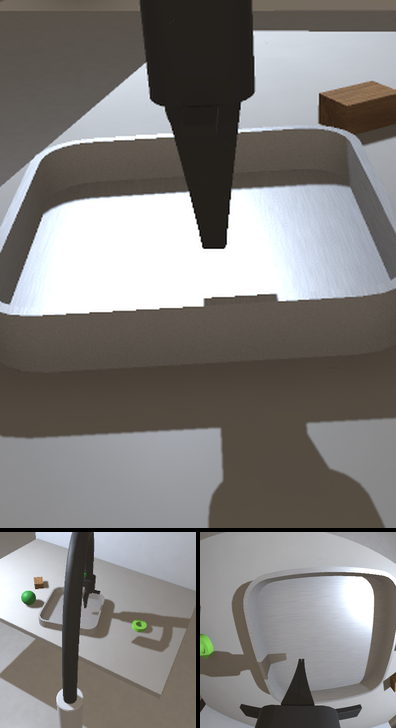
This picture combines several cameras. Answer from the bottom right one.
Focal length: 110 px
* **the surface at 271,655 / the surface at 347,614 distance:** 16.3 cm.
* **the surface at 284,644 depth:** 20.3 cm.
* **the tray located at 324,629 depth from viewpoint:** 18.9 cm.
* **measured distance the surface at 383,686 to the tray located at 324,629:** 28.5 cm.
* **the surface at 259,638 depth:** 18.1 cm.
* **depth gap the surface at 291,672 vs the surface at 347,614:** 4.5 cm.
* **range the surface at 259,638 to the surface at 214,549:** 22.8 cm.
* **the surface at 383,686 distance from viewpoint:** 23.8 cm.
